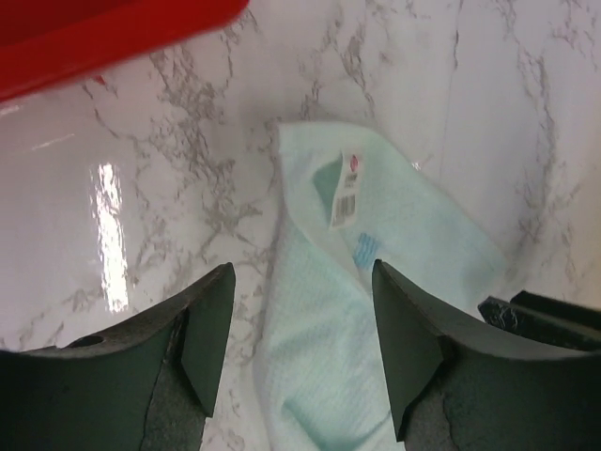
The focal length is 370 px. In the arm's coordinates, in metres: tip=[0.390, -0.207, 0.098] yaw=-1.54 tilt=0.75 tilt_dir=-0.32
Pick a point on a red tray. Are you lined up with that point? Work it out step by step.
Red tray: at (54, 41)
Where the gripper would land, going straight down: (262, 232)
Error right in the image ≈ -0.079 m
Error up in the image ≈ 0.082 m
Image right, in the arm's axes = (cos(yaw), sin(yaw)) = (cos(-1.54), sin(-1.54)) = (0.031, -1.000)
Image up, in the arm's axes = (-sin(yaw), cos(yaw)) = (1.000, 0.031)
Move = error right × image right + error up × image up = -0.079 × (0.031, -1.000) + 0.082 × (1.000, 0.031) = (0.080, 0.082) m
Goal = tip + move = (0.390, -0.207) + (0.080, 0.082) = (0.470, -0.125) m
Distance to move = √(0.080² + 0.082²) = 0.115 m
Lined up (within 0.02 m)? 0.115 ≥ 0.02, so no
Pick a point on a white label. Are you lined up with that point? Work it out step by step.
White label: at (353, 166)
Where the gripper would land, going straight down: (262, 232)
Error right in the image ≈ 0.059 m
Error up in the image ≈ 0.039 m
Image right, in the arm's axes = (cos(yaw), sin(yaw)) = (cos(-1.54), sin(-1.54)) = (0.031, -1.000)
Image up, in the arm's axes = (-sin(yaw), cos(yaw)) = (1.000, 0.031)
Move = error right × image right + error up × image up = 0.059 × (0.031, -1.000) + 0.039 × (1.000, 0.031) = (0.041, -0.058) m
Goal = tip + move = (0.390, -0.207) + (0.041, -0.058) = (0.431, -0.265) m
Distance to move = √(0.041² + (-0.058)²) = 0.071 m
Lined up (within 0.02 m)? 0.071 ≥ 0.02, so no
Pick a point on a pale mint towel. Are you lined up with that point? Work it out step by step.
Pale mint towel: at (320, 384)
Where the gripper would land, going straight down: (262, 232)
Error right in the image ≈ 0.040 m
Error up in the image ≈ -0.118 m
Image right, in the arm's axes = (cos(yaw), sin(yaw)) = (cos(-1.54), sin(-1.54)) = (0.031, -1.000)
Image up, in the arm's axes = (-sin(yaw), cos(yaw)) = (1.000, 0.031)
Move = error right × image right + error up × image up = 0.040 × (0.031, -1.000) + (-0.118) × (1.000, 0.031) = (-0.117, -0.044) m
Goal = tip + move = (0.390, -0.207) + (-0.117, -0.044) = (0.273, -0.251) m
Distance to move = √((-0.117)² + (-0.044)²) = 0.125 m
Lined up (within 0.02 m)? 0.125 ≥ 0.02, so no
